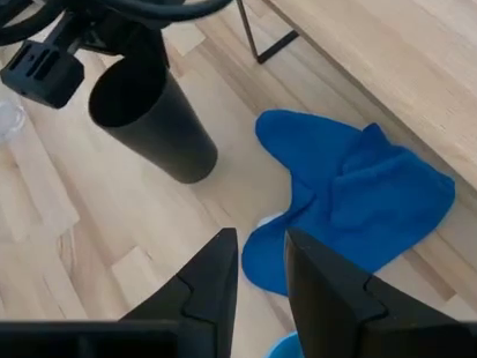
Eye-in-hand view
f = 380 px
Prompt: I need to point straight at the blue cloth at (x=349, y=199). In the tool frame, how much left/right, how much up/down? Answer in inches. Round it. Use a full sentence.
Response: To line the gripper up with the blue cloth at (x=349, y=199) in its own frame, it should move 4 inches to the right and 4 inches down.

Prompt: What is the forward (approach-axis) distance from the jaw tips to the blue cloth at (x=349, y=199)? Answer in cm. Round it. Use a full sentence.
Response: The approach-axis offset between the TCP and the blue cloth at (x=349, y=199) is 24 centimetres.

